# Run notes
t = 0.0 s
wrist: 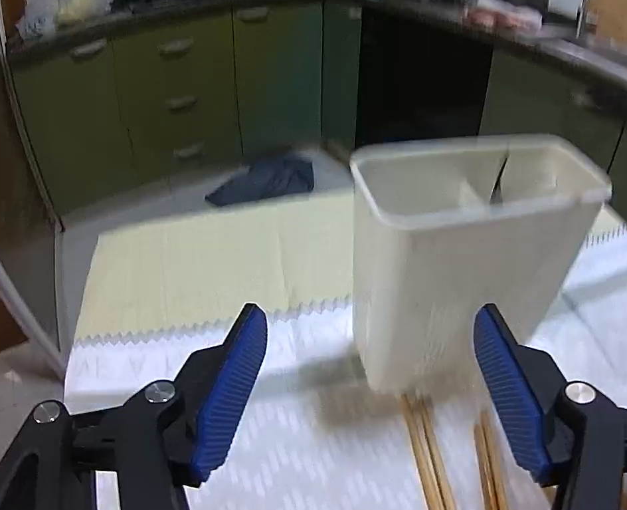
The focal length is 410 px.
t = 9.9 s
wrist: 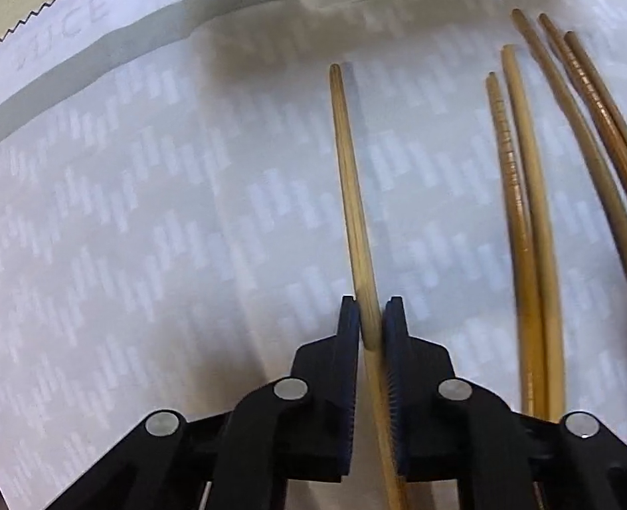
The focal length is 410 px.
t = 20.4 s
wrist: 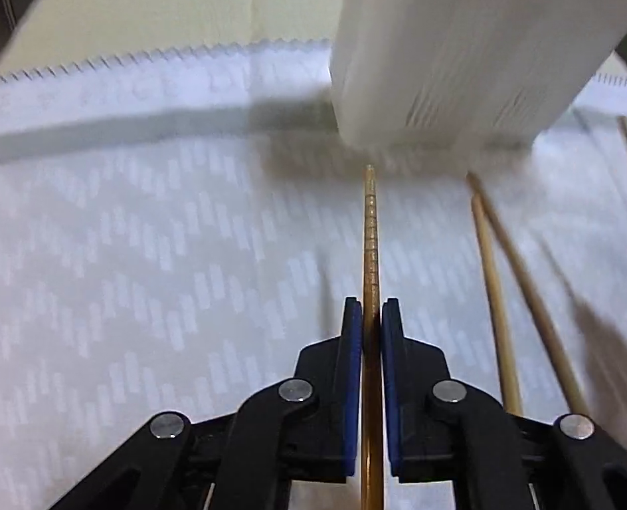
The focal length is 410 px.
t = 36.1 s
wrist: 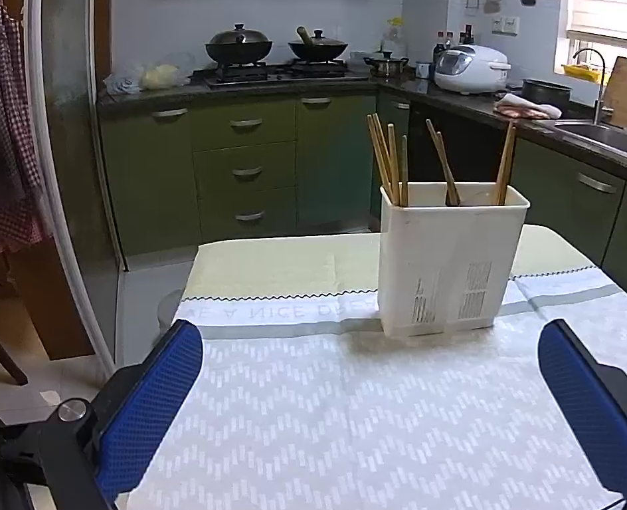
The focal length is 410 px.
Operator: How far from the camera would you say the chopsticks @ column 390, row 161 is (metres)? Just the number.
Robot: 0.343
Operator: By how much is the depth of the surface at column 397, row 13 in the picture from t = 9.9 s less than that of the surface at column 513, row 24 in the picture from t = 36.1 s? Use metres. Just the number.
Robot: 1.413
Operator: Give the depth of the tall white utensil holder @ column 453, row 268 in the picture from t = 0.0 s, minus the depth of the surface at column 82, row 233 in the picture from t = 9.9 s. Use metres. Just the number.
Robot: 0.047
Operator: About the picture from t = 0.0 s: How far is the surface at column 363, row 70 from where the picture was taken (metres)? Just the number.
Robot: 1.424
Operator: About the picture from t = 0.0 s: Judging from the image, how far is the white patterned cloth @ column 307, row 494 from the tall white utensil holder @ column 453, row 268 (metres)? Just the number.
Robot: 0.164
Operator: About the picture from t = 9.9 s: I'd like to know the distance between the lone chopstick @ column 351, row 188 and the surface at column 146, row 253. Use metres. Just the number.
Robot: 0.077
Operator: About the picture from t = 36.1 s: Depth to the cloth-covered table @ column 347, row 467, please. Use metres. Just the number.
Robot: 0.302
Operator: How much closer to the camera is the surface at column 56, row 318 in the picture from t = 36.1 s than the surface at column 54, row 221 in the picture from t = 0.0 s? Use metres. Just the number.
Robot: 0.259
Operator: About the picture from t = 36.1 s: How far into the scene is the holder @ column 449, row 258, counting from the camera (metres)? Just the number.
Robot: 0.382
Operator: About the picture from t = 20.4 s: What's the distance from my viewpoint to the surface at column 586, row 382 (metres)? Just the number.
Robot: 0.163
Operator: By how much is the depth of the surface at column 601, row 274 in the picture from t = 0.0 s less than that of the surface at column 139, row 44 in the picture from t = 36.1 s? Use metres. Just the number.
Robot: 1.445
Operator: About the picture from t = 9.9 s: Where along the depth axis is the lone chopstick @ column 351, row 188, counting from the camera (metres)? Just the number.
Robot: 0.133
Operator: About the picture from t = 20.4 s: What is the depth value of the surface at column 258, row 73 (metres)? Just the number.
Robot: 0.223
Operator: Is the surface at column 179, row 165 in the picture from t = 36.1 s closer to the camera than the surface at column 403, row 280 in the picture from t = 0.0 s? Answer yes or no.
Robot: No.
